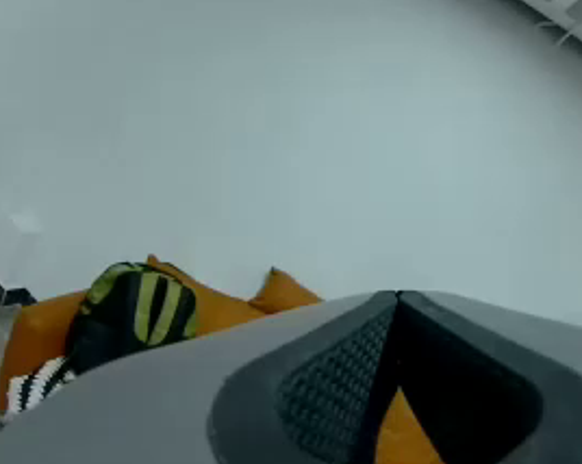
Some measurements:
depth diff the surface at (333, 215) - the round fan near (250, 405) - no round fan in view
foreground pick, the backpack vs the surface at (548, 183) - the backpack
